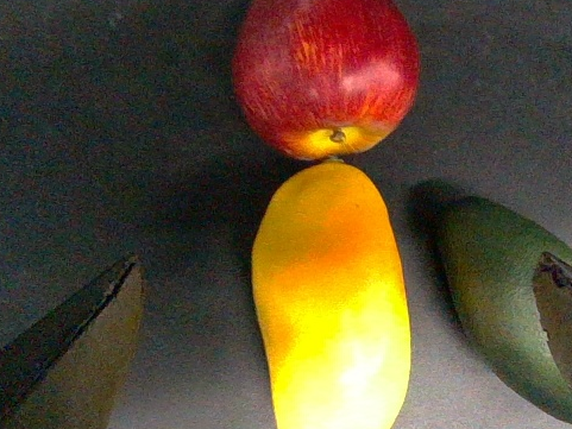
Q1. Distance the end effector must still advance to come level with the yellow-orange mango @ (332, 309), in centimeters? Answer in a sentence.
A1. The approach depth from the fingertips to the yellow-orange mango @ (332, 309) is about 4 cm.

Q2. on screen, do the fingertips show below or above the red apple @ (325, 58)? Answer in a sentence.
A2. The fingertips appear below the red apple @ (325, 58) in the 2D image.

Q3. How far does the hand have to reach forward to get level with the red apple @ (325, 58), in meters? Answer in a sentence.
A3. In the pointing direction, the distance still to close between the jaws and the red apple @ (325, 58) is 0.09 m.

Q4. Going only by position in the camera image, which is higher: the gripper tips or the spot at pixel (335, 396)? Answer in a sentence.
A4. The gripper tips are higher in the camera image.

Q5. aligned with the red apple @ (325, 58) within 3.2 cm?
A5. yes

